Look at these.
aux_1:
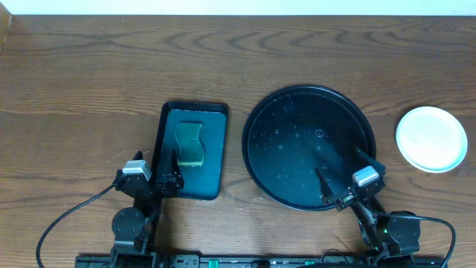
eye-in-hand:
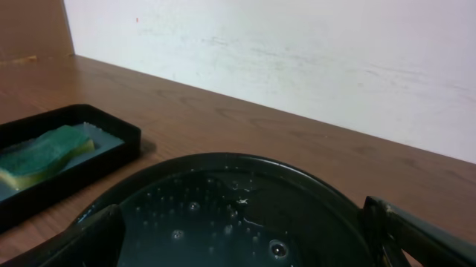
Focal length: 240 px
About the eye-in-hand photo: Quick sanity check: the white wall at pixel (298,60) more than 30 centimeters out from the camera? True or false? true
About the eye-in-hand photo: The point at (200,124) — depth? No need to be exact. approximately 52 centimeters
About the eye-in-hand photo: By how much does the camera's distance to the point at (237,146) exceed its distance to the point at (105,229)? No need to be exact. approximately 38 centimeters
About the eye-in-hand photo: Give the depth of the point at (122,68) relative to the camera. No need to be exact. approximately 82 centimeters
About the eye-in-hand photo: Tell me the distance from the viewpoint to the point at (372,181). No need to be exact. approximately 41 centimeters
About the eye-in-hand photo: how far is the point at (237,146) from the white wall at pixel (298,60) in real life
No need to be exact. approximately 26 centimeters
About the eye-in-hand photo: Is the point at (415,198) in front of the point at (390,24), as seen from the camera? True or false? true
